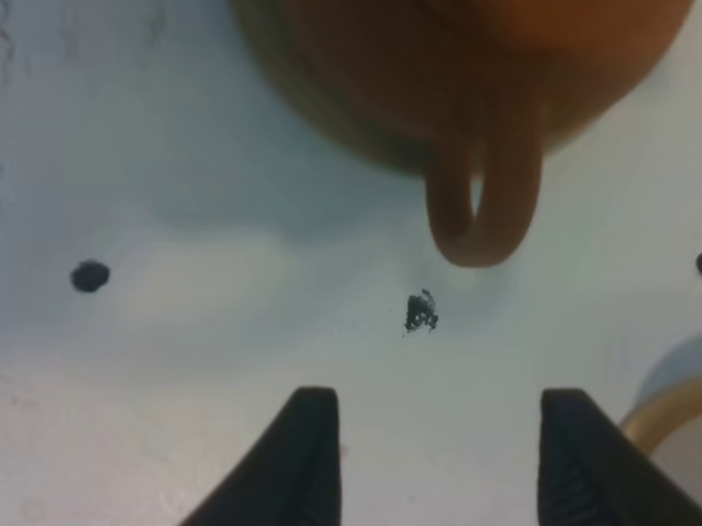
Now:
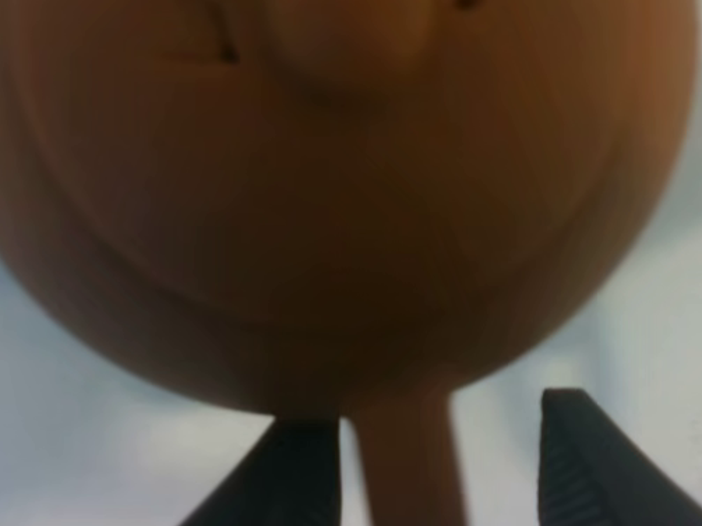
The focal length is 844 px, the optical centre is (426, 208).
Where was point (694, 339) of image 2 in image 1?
[689, 175]
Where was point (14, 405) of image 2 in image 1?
[233, 147]
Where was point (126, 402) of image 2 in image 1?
[307, 158]
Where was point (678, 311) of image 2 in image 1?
[681, 153]
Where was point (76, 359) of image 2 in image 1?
[278, 121]
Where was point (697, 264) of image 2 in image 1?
[696, 121]
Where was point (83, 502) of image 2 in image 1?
[268, 225]
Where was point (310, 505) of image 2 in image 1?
on the gripper
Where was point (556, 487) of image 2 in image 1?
on the gripper
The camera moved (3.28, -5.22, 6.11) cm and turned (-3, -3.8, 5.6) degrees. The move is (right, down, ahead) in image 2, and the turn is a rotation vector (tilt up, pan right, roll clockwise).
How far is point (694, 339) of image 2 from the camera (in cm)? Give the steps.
In image 1: (689, 175)
Lens distortion: small
Corrected for the turn = (689, 175) rotated by (3, 3.8, -5.6) degrees = (746, 100)
Shift in y = 100 - 339 = -239 px
Pixels from centre = 100 - 208 = -108 px
Depth = (focal length × move down - pixels from centre × move ahead) / shift = (844 × (-5.22) - (-108) × 6.11) / (-239) = (-4405.68 - (-659.88)) / (-239) = -3745.8 / (-239) = 15.7 cm
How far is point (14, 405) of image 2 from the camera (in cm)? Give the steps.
In image 1: (233, 147)
Lens distortion: small
Corrected for the turn = (233, 147) rotated by (3, 3.8, -5.6) degrees = (283, 120)
Shift in y = 120 - 405 = -285 px
Pixels from centre = 120 - 208 = -88 px
Depth = (focal length × move down - pixels from centre × move ahead) / shift = (844 × (-5.22) - (-88) × 6.11) / (-285) = (-4405.68 - (-537.68)) / (-285) = -3868 / (-285) = 13.6 cm
